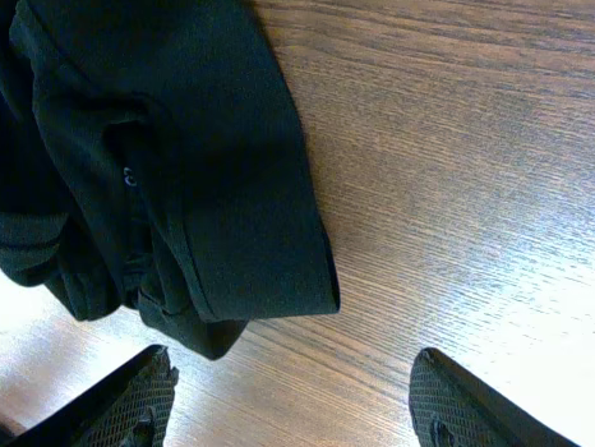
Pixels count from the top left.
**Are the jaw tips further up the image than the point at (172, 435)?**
yes

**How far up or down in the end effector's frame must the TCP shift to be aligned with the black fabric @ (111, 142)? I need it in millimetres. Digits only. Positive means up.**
21

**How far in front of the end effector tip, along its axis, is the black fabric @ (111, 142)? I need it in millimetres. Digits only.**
122

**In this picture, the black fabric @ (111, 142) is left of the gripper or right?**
left

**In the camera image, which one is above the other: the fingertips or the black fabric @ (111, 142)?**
the black fabric @ (111, 142)

